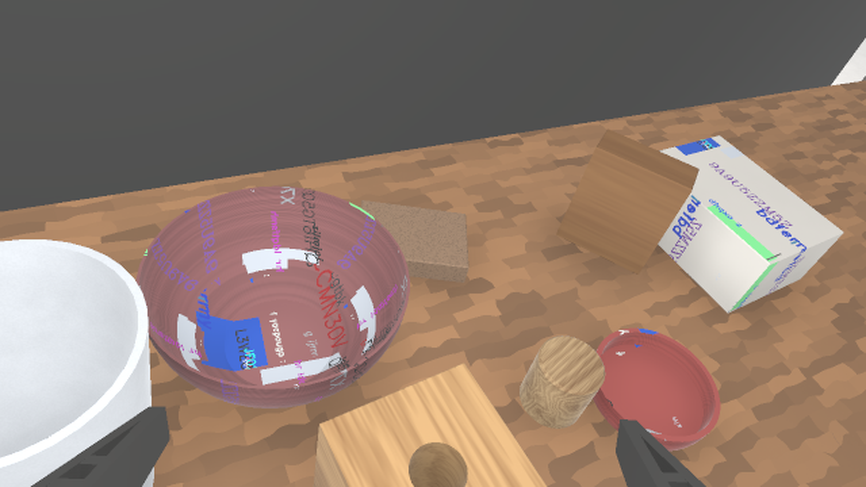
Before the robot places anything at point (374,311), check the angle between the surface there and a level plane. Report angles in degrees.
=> 54
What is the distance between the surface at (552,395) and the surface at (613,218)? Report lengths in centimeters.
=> 15.1
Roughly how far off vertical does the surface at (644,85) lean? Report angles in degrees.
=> 0
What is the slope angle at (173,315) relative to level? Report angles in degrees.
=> 57
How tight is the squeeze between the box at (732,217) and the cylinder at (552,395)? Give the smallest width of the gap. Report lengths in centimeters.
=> 14.3
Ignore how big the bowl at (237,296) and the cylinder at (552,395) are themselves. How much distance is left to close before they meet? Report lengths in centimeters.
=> 7.5
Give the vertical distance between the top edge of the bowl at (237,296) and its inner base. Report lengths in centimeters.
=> 5.8
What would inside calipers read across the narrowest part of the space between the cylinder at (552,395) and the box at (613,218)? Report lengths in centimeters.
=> 11.4
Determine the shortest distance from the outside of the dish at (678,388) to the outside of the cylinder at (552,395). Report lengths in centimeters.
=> 0.7
